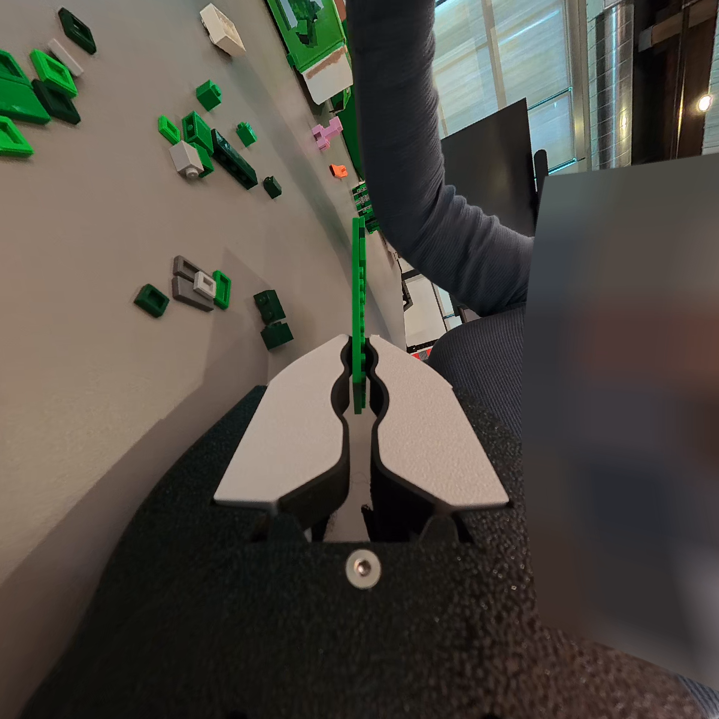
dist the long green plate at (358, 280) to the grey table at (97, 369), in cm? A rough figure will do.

10cm

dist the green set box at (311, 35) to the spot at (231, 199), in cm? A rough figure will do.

41cm

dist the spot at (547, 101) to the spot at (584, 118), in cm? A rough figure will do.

45cm

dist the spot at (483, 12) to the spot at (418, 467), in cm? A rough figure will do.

489cm

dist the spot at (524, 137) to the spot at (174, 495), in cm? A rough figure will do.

343cm

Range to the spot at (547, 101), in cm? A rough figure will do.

343cm

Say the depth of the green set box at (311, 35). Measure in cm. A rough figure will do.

40cm

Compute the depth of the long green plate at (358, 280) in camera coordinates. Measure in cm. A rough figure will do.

14cm

